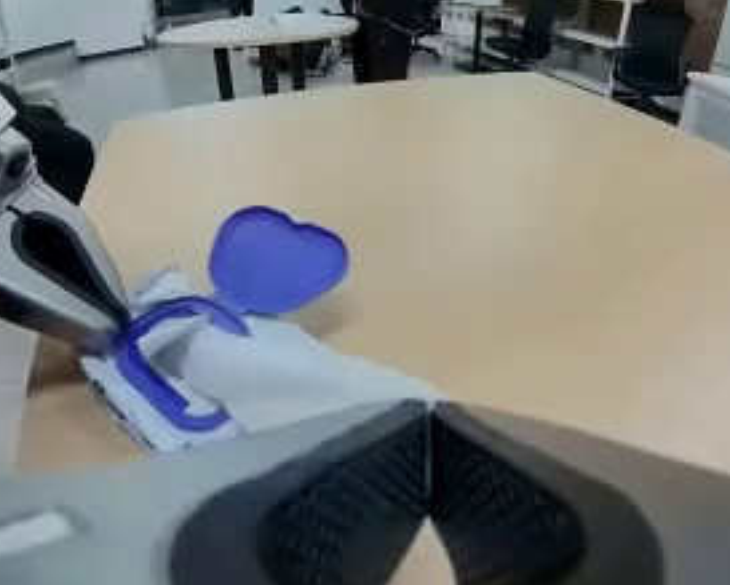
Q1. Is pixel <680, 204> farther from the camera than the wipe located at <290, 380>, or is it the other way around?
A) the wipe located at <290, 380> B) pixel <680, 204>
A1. B

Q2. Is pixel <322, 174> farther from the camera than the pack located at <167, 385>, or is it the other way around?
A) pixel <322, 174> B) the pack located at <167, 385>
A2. A

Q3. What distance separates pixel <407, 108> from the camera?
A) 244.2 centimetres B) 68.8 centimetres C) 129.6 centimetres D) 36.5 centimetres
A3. B

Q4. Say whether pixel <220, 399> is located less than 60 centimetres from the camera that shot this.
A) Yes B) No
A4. A

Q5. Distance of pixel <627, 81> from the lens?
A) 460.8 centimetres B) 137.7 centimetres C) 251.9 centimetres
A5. C

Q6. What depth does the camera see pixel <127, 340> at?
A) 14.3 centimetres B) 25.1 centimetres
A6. B

